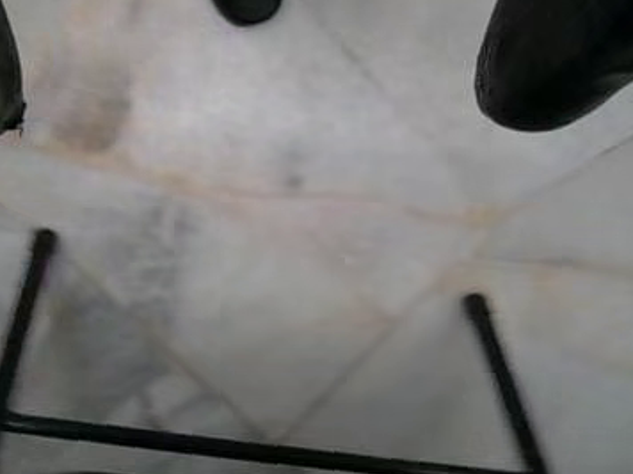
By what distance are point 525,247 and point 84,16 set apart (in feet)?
1.49

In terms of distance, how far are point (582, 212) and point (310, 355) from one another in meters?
0.29

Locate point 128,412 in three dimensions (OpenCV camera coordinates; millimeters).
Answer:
(-171, 160, 640)

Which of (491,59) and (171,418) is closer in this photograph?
(491,59)

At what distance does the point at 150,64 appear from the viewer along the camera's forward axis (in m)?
0.59

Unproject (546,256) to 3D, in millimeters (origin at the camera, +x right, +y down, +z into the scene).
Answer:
(214, 16, 702)

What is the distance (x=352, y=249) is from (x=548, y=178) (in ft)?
0.64

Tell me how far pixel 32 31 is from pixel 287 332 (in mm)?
352

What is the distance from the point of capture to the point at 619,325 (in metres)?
0.73

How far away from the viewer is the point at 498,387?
613 millimetres

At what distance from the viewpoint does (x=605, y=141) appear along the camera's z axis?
69.6 cm

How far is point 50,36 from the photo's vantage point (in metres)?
0.57

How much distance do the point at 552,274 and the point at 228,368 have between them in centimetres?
31.8

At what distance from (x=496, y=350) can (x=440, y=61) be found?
259mm

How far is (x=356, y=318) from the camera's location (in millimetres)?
674

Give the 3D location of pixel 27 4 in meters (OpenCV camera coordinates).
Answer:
(-0.244, -0.198, 0.561)

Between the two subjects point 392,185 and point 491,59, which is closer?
point 491,59

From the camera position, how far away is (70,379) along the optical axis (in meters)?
0.62

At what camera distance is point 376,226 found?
66.3 cm

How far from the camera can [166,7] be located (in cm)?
58.7

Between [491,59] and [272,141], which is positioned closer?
[491,59]
